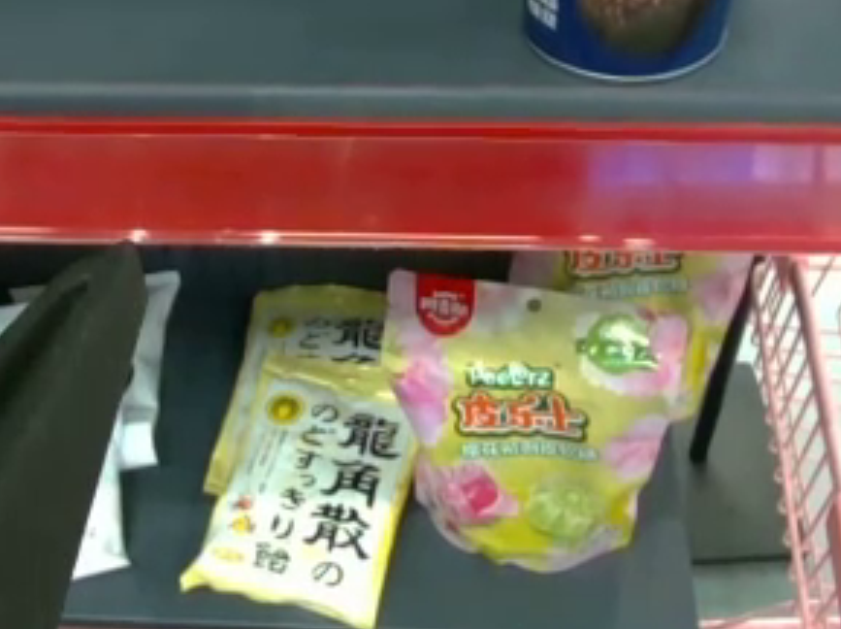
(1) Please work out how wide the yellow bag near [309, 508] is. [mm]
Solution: Around 115mm, I'd say.
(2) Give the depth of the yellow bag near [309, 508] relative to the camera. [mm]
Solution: About 638mm.
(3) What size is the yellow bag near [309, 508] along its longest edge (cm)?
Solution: Approximately 17.6cm.
